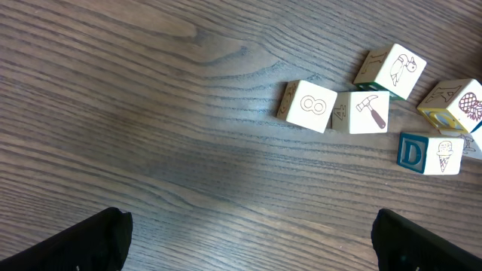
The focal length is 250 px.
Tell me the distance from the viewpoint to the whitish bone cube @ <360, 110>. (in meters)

0.178 meters

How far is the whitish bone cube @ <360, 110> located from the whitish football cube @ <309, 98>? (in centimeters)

4.1 centimeters

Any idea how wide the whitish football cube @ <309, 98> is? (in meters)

0.036 meters

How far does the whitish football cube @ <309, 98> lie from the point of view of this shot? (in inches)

6.7 inches

